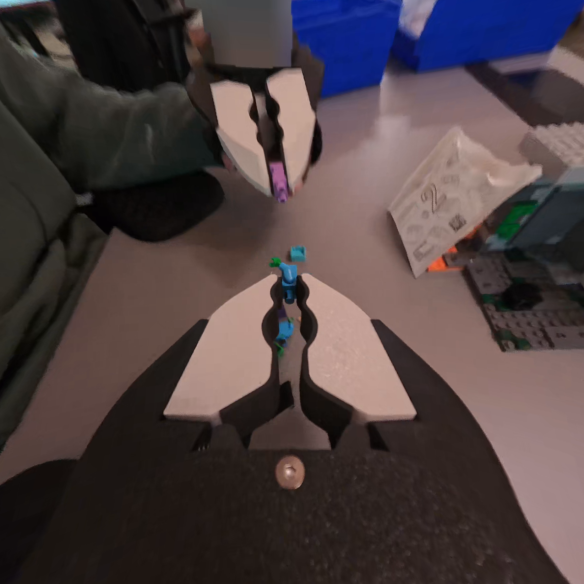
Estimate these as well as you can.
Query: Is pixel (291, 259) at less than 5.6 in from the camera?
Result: no
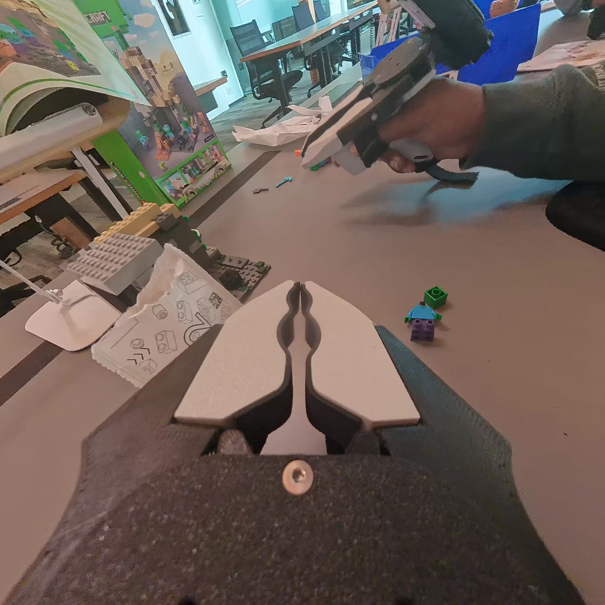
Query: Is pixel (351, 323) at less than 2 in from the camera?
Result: no
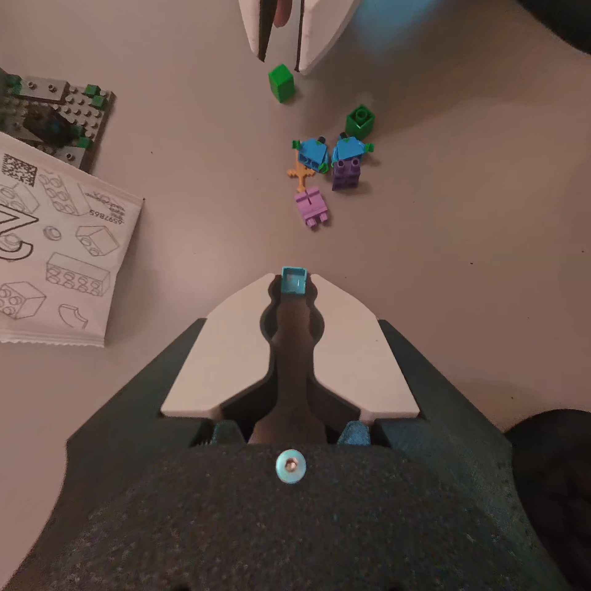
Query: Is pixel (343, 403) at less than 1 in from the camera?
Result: no
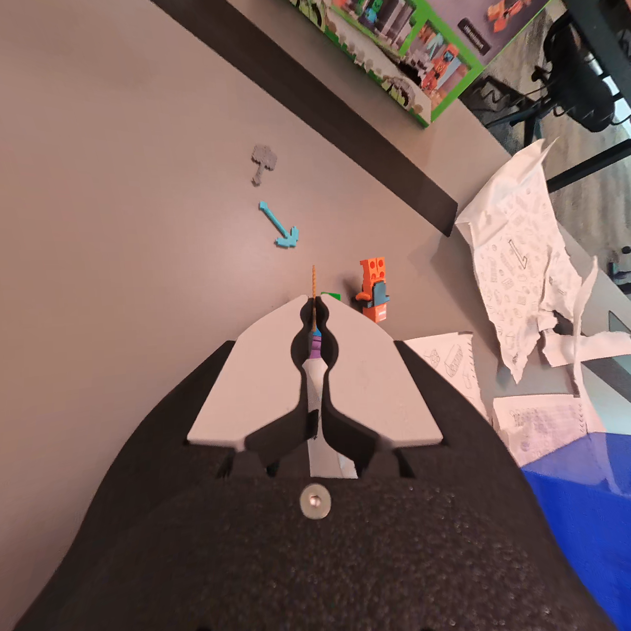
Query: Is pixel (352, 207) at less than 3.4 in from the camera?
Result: no
